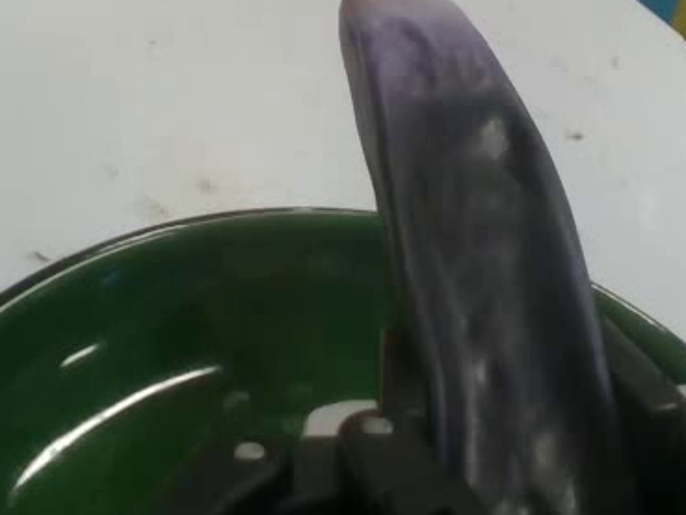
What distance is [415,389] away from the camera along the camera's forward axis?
17.2 cm

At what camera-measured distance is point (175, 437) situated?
0.291 meters

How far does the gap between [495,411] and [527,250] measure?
1.07 inches

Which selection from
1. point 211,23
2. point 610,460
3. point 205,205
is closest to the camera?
point 610,460

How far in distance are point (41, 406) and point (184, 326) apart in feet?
0.146

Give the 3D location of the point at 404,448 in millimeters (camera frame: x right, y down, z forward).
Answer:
(7, 22, 133)

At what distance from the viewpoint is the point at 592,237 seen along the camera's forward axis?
380mm

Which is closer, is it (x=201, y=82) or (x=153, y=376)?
(x=153, y=376)

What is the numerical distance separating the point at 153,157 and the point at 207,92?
1.79 inches

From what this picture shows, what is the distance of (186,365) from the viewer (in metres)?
0.305

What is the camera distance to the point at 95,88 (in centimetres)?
41.5

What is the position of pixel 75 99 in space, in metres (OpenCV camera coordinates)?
(-0.098, -0.058, 0.408)

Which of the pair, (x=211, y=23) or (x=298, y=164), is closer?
(x=298, y=164)

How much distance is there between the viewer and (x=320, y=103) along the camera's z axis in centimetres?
42.3

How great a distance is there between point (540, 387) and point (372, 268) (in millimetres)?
155

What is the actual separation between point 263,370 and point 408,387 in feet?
0.462

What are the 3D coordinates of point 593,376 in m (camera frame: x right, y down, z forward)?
(0.036, 0.017, 0.167)

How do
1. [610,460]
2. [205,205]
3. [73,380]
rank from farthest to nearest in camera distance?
[205,205] > [73,380] > [610,460]

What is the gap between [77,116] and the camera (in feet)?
1.313

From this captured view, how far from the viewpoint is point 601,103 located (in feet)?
1.444

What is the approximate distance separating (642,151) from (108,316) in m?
0.219

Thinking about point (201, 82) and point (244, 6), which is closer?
point (201, 82)

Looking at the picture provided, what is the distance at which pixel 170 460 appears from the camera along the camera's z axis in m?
0.286
